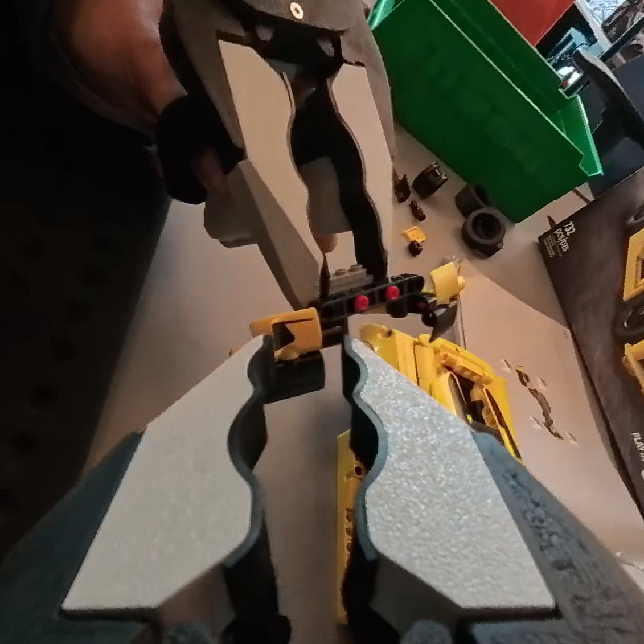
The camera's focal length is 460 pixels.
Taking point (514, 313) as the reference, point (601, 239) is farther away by 77 mm.
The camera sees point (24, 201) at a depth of 212 mm.
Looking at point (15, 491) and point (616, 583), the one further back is point (15, 491).
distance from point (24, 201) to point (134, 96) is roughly 68 mm
